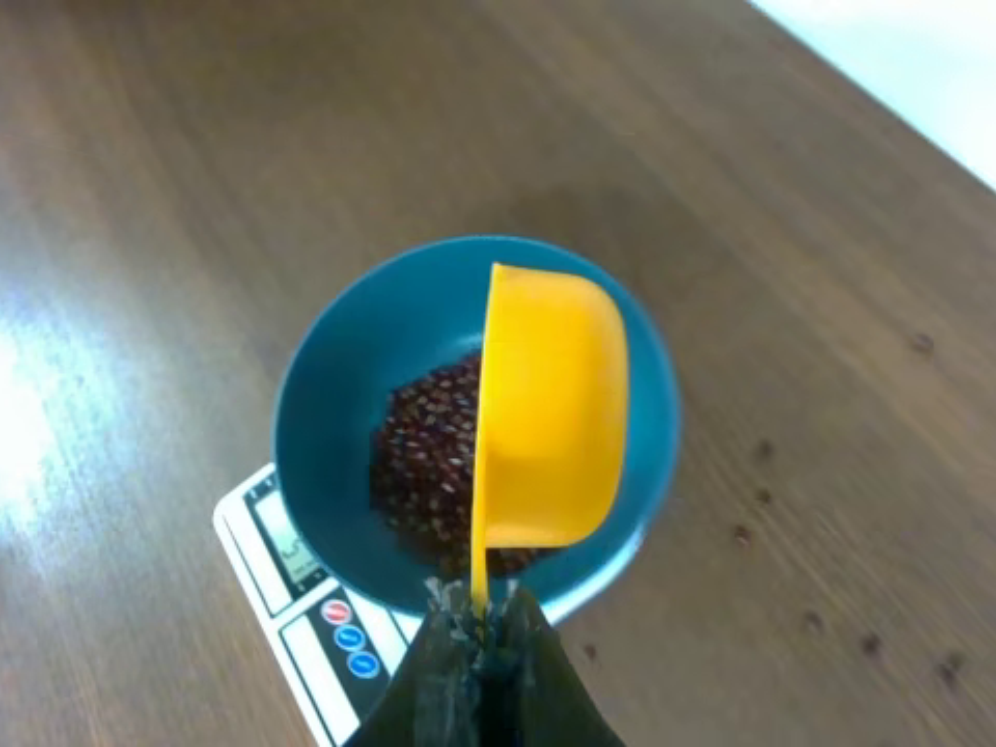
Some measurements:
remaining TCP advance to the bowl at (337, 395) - 21.8 cm.
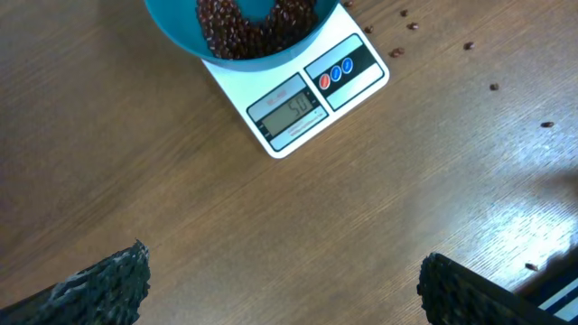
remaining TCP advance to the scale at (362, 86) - 23.9 cm.
